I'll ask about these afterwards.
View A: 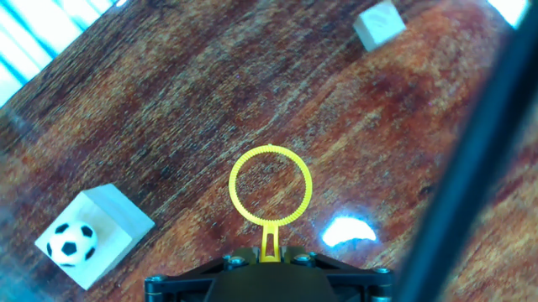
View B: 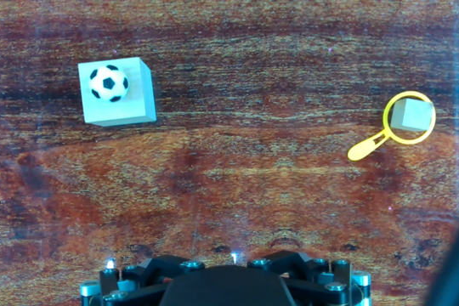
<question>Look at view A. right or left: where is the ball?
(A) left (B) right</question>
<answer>A</answer>
